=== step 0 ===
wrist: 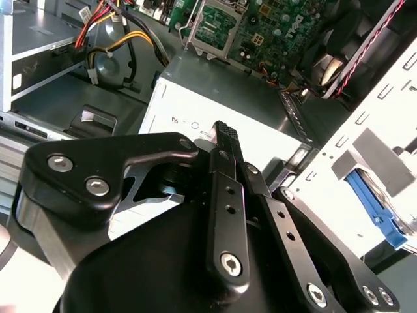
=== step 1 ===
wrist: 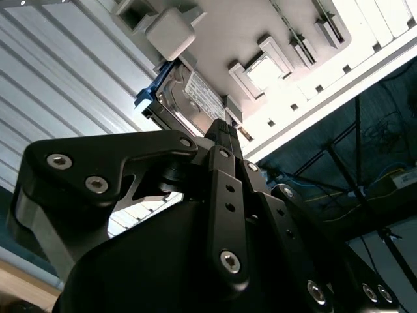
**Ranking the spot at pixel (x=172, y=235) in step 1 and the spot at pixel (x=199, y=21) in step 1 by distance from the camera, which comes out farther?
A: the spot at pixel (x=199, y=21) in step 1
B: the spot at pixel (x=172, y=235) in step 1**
A

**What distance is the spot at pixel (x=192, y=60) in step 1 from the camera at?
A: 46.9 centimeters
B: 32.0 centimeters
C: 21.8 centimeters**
B

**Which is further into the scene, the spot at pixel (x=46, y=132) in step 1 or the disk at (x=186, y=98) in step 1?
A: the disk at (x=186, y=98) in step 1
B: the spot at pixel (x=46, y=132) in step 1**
B

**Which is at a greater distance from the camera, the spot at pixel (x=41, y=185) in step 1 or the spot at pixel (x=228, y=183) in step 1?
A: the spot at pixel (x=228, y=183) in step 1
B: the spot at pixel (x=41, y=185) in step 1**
A

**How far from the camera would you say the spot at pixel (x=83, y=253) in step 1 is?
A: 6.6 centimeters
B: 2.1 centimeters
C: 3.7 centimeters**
A

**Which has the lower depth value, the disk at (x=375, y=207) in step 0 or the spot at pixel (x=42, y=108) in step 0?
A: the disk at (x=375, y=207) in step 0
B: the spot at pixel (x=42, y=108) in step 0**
B

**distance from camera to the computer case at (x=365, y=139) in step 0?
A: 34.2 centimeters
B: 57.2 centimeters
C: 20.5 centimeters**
A

